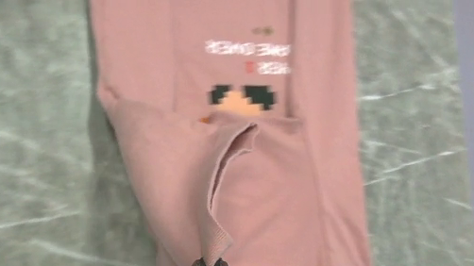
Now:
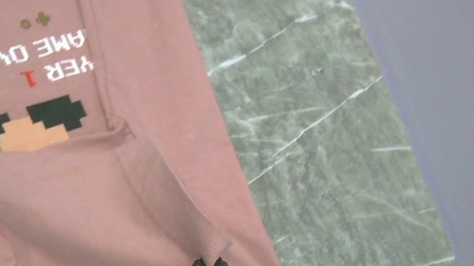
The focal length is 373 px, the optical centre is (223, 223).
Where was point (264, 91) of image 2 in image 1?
[387, 126]
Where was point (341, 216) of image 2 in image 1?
[411, 237]
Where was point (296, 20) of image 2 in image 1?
[421, 86]
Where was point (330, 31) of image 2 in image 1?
[440, 102]
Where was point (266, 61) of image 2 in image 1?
[394, 106]
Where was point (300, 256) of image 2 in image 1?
[377, 253]
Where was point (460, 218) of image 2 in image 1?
out of view
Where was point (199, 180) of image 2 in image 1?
[331, 169]
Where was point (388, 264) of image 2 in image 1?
out of view
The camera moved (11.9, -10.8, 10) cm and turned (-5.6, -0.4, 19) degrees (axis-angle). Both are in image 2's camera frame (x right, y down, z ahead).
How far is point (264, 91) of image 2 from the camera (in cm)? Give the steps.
Match in image 1: (387, 126)
Lens distortion: small
Without the rotation = (387, 126) rotated by (5.6, 0.4, -19) degrees = (348, 35)
Disparity in x = 348 − 264 = 84 px
Pixels from centre = 348 − 223 = 125 px
Depth = (focal length × move right − pixels from centre × move ahead) / disparity = (373 × 11.9 − 125 × 10) / 84 = (4438.7 − 1250) / 84 = 3188.7 / 84 = 38.0 cm
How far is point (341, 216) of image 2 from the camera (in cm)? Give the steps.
Match in image 1: (411, 237)
Lens distortion: small
Without the rotation = (411, 237) rotated by (5.6, 0.4, -19) degrees = (404, 138)
Disparity in y = 138 − 216 = -78 px
Pixels from centre = 138 − 223 = -85 px
Depth = (focal length × move down − pixels from centre × move ahead) / disparity = (373 × (-10.8) − (-85) × 10) / (-78) = (-4028.4 − (-850)) / (-78) = -3178.4 / (-78) = 40.7 cm
